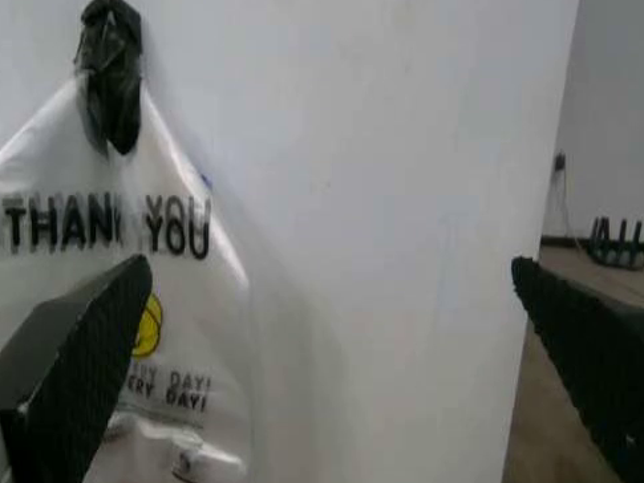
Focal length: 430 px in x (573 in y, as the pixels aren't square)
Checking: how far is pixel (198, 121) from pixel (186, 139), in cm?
2.1 cm.
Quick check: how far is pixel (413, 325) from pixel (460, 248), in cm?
9.1 cm.
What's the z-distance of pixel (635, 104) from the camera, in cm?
264.9 cm.
